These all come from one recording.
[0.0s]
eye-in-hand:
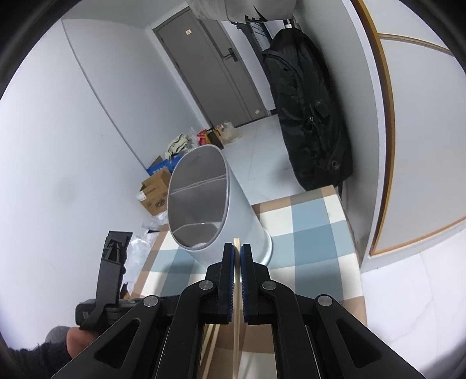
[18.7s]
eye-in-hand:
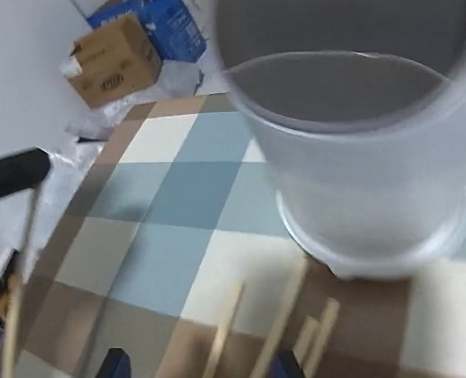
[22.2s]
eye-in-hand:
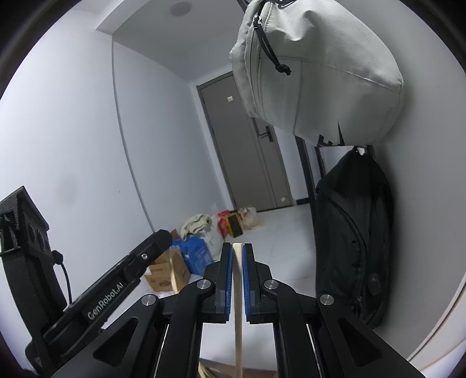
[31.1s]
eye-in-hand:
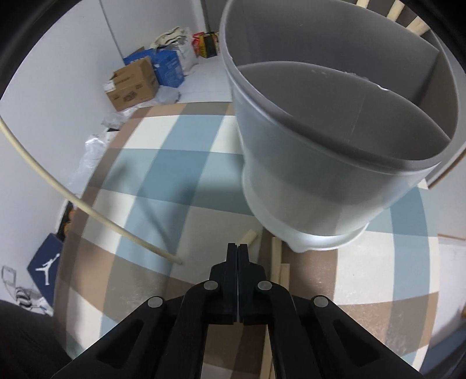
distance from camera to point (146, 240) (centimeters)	14.1
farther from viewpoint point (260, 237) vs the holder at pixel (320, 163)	point (260, 237)
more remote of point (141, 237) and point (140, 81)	point (140, 81)
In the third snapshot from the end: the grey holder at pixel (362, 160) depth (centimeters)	10.9
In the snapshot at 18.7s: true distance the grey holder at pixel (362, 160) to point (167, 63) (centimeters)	120.5
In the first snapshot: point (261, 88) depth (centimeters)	201.8
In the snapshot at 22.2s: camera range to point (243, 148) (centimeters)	234.3
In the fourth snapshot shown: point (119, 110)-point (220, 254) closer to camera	point (220, 254)
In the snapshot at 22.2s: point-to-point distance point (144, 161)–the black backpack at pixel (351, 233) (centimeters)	148.5
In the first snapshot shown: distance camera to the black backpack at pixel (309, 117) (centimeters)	32.8
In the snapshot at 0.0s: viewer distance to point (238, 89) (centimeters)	207.5
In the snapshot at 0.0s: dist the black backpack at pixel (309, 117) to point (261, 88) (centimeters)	214.7
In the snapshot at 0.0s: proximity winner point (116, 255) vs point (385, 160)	point (116, 255)
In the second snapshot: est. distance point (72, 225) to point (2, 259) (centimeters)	82.0
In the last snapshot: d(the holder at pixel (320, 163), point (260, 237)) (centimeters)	9.6
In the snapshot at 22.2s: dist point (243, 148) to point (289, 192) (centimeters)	84.8
